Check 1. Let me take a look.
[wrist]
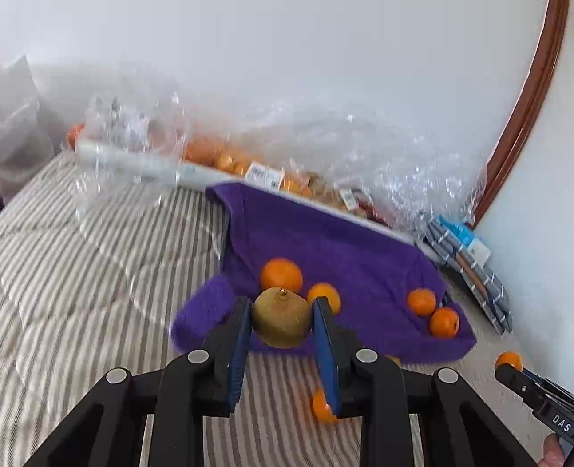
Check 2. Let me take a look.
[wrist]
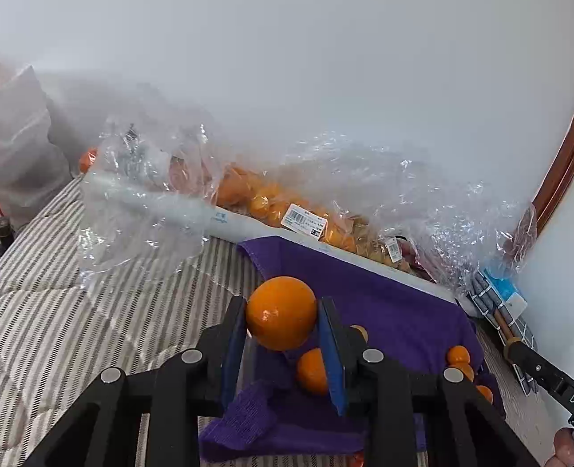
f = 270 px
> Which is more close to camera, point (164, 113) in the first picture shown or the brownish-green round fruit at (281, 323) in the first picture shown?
Closer: the brownish-green round fruit at (281, 323) in the first picture shown
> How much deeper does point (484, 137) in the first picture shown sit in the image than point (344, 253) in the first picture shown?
Estimated 20.3 cm.
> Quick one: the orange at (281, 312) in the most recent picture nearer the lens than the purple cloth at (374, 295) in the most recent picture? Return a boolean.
True
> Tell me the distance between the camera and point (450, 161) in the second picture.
44.3 cm or so.
